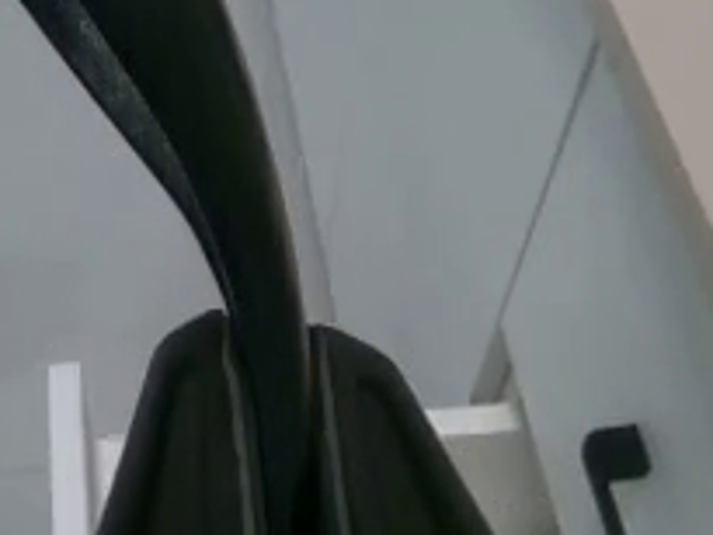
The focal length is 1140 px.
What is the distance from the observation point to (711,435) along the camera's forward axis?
388 mm

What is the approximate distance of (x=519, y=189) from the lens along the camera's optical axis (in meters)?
0.556

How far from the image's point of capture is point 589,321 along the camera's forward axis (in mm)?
487

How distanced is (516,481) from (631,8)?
0.902ft

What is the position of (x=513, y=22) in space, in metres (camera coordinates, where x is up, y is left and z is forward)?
(0.110, -0.068, 0.548)

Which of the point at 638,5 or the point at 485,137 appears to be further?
the point at 485,137

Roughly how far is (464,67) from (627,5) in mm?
194

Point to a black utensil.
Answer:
(119, 8)

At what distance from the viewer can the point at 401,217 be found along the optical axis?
81.6 cm

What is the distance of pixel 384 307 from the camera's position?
896 millimetres

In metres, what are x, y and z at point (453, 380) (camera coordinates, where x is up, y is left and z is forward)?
(-0.071, -0.057, 0.707)

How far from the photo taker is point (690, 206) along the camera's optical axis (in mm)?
389

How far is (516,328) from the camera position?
1.895ft

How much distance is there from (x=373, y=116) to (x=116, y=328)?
0.499 metres

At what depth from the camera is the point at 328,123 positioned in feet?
3.551

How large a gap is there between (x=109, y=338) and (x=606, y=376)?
0.862 metres
